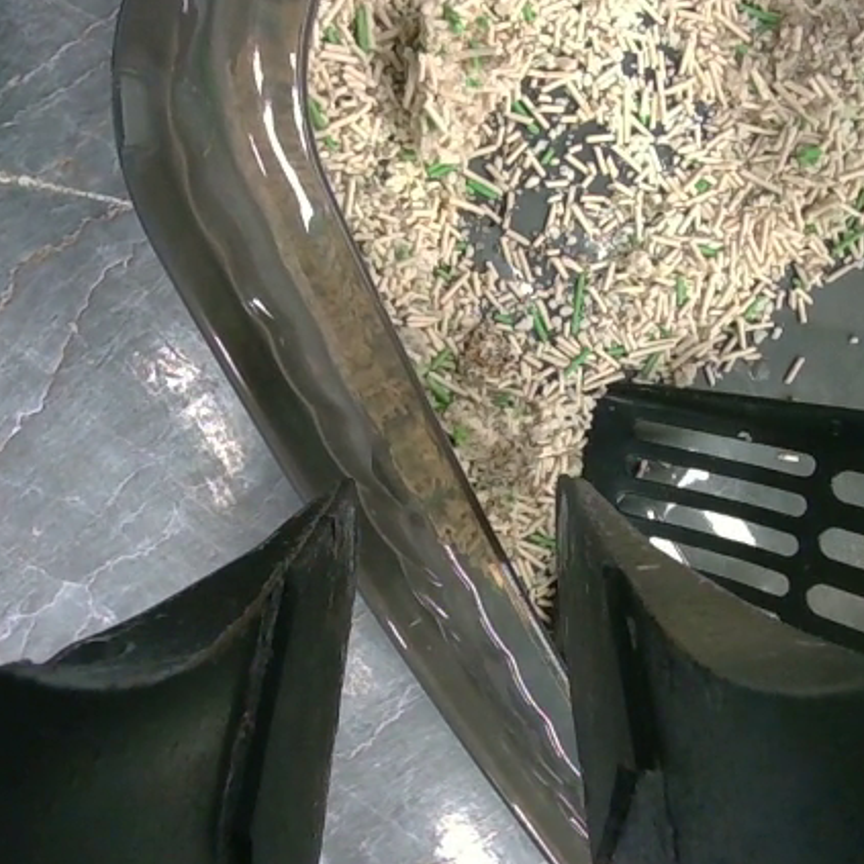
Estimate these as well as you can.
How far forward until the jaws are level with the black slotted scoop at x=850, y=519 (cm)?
About 2.2 cm.
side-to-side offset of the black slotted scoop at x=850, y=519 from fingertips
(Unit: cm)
9.8 cm to the right.
